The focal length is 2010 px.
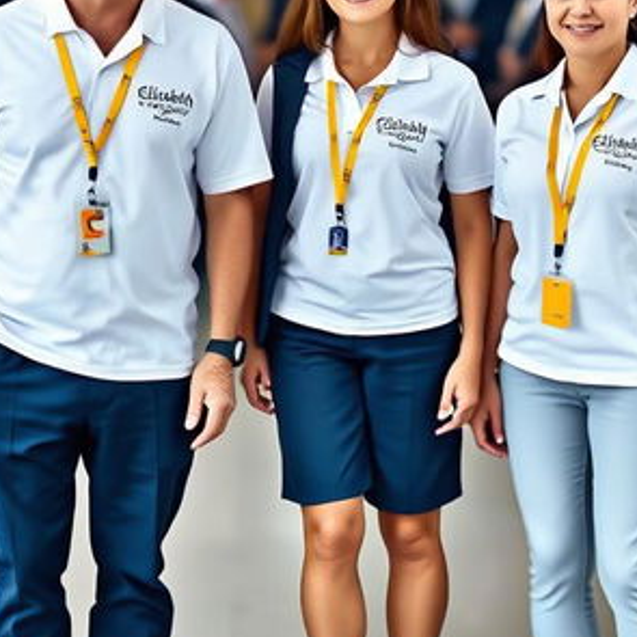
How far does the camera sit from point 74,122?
275 centimetres

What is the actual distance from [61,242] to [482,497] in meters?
2.73

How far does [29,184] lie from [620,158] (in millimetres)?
841

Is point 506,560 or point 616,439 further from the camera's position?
point 506,560

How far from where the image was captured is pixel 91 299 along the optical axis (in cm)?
279

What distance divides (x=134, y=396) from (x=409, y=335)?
44cm

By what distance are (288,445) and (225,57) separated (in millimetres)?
628

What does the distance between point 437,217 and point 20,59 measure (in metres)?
0.68

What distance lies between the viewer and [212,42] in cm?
286

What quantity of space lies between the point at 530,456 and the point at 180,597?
5.12ft

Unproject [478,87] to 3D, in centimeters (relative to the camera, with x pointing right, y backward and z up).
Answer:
(24, -306, 35)

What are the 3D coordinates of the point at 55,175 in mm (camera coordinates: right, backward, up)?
(-365, -2764, 197)

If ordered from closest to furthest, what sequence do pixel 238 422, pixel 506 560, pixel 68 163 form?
1. pixel 68 163
2. pixel 506 560
3. pixel 238 422

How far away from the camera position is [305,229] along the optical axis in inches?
119

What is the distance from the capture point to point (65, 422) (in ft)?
9.36

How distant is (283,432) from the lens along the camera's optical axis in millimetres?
3094

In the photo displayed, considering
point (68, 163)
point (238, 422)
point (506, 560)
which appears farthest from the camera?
point (238, 422)

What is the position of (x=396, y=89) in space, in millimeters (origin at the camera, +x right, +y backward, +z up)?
(116, -2989, 341)

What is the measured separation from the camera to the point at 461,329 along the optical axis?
3.09 meters

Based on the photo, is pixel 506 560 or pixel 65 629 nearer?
pixel 65 629

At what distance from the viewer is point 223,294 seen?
2929 millimetres

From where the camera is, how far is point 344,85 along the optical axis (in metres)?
3.00
